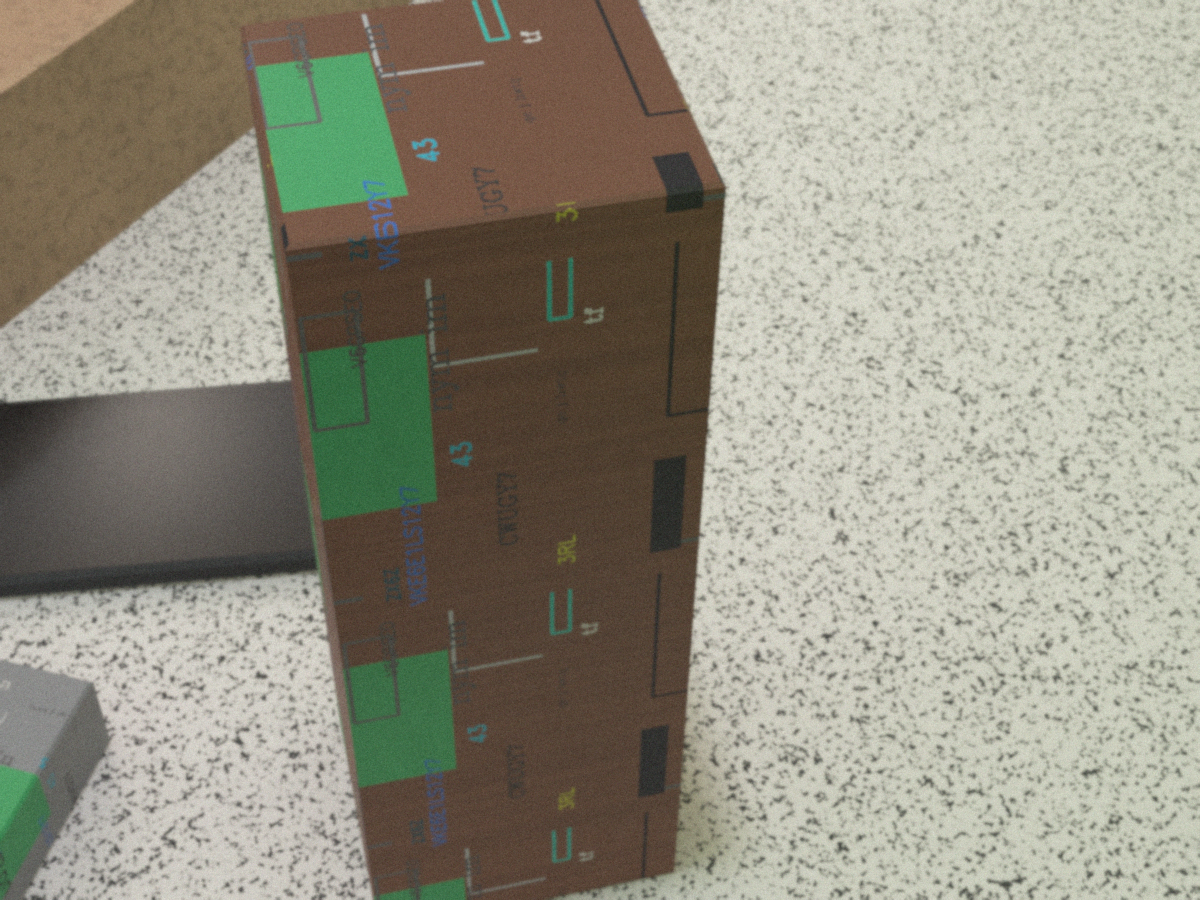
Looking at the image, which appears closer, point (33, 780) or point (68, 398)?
point (33, 780)

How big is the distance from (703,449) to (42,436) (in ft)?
0.871

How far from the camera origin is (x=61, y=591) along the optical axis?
0.519m

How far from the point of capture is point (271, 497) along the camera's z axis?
535 millimetres

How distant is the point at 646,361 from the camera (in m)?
0.336

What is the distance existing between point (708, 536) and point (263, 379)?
0.481ft

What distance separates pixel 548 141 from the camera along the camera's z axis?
0.318 metres

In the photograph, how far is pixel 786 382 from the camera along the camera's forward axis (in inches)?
22.92

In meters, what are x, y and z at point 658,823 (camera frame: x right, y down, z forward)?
(0.014, 0.087, 0.444)

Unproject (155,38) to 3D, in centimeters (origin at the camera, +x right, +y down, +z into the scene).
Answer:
(-14.1, -13.0, 60.4)

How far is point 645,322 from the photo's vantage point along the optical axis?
329 mm

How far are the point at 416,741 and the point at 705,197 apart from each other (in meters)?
0.145

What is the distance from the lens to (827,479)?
0.554 m

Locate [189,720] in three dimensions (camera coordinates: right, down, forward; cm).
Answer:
(-10.6, 7.0, 49.2)

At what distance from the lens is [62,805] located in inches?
18.35

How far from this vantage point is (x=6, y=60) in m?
0.689

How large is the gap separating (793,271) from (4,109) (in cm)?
24.8

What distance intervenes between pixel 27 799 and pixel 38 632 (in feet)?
0.245

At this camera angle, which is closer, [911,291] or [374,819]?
[374,819]

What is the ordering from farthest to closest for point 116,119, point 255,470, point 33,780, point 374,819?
point 116,119
point 255,470
point 33,780
point 374,819

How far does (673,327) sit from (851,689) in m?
0.197

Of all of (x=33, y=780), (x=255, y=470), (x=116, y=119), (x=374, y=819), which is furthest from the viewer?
(x=116, y=119)
